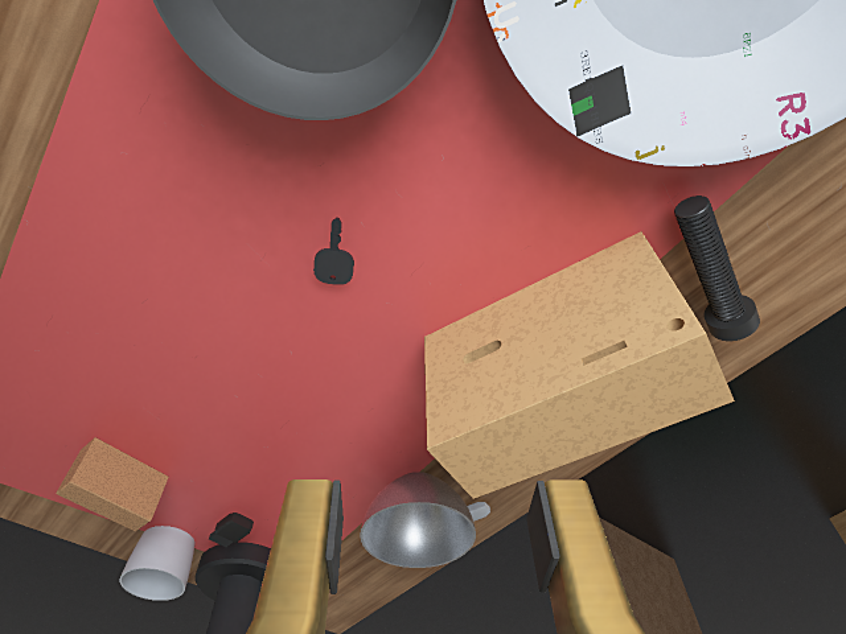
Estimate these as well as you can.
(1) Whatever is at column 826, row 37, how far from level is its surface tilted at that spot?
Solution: 29 degrees.
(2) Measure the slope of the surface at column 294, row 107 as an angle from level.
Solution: 85 degrees.
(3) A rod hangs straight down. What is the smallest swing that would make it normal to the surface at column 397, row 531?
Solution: 60 degrees.
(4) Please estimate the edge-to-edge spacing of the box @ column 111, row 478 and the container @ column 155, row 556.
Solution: 0.056 meters.
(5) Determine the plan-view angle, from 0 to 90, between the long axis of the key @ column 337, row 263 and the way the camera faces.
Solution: 10 degrees.
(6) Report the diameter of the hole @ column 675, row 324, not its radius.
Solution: 0.009 meters.
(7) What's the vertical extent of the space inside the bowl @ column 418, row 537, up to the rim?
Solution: 0.047 meters.
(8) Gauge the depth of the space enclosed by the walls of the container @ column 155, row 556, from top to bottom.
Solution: 0.039 meters.
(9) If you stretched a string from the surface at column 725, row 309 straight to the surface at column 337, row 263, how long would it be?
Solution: 0.248 meters.
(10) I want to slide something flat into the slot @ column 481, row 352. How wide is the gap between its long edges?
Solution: 0.010 meters.
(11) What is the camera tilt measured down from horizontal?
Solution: 53 degrees.
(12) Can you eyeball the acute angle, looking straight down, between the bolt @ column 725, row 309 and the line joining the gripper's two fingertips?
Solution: 56 degrees.
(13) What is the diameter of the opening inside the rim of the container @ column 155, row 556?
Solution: 0.054 meters.
